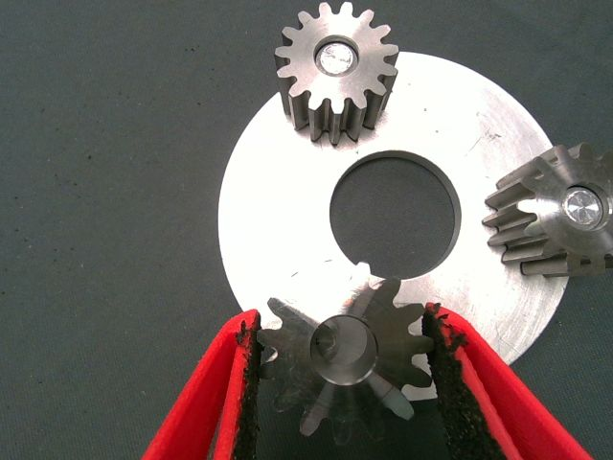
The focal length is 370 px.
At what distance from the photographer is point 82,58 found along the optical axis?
0.16 metres

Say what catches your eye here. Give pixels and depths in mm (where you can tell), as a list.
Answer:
- smaller gear [345,354]: 87 mm
- ring plate [279,205]

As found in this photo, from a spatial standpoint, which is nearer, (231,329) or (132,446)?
(231,329)

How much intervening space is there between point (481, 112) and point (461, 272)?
67 millimetres

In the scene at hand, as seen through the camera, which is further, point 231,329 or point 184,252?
point 184,252

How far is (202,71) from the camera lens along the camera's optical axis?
0.16 meters

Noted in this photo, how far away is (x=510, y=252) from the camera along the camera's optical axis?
0.14 m

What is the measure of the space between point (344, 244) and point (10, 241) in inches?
5.40

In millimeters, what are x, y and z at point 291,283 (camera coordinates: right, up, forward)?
(-5, -14, 89)

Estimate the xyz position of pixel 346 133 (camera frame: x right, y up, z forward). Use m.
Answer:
(0.014, 0.037, 0.149)

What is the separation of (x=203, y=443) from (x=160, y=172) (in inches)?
4.51

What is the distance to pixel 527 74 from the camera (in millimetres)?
160

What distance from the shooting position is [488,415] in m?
0.07

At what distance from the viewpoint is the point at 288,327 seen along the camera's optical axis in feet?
0.28

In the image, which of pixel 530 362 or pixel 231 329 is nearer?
pixel 231 329

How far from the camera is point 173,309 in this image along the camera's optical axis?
14.4 cm

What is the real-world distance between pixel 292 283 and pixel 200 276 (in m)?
0.07

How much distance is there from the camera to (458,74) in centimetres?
15.4
